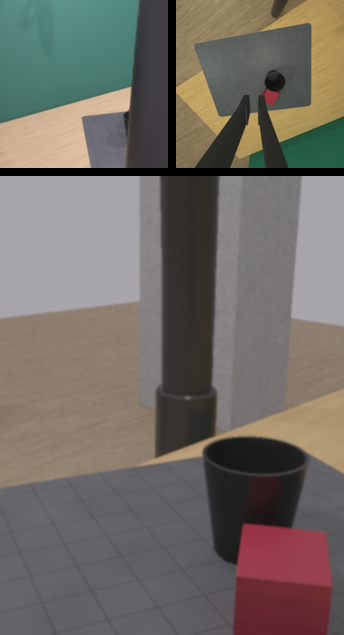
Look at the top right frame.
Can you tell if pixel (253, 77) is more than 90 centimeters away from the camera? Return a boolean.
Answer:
False
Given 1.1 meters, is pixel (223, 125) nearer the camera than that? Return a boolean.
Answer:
True
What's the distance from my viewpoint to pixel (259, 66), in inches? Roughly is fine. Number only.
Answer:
19
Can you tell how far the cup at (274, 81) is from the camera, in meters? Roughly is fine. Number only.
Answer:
0.51
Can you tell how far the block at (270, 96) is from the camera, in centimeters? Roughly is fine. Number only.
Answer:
49
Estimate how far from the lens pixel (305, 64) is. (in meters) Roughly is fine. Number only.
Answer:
0.48
